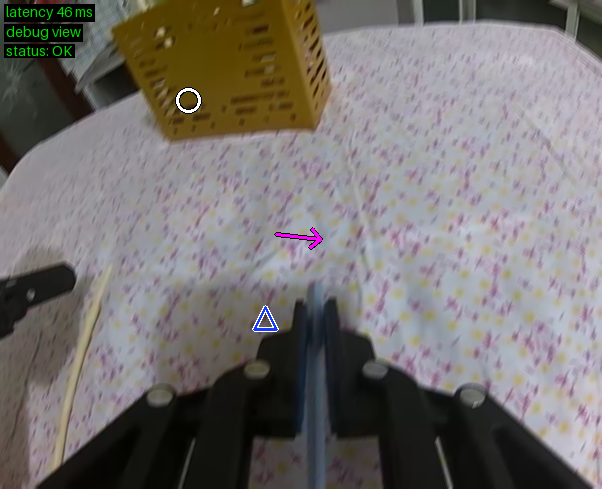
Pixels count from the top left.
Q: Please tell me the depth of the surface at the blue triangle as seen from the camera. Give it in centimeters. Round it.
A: 15 cm
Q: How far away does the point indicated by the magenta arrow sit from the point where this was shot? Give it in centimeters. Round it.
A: 17 cm
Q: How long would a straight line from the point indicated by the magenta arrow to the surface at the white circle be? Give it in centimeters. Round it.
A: 17 cm
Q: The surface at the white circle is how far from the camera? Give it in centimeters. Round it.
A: 23 cm
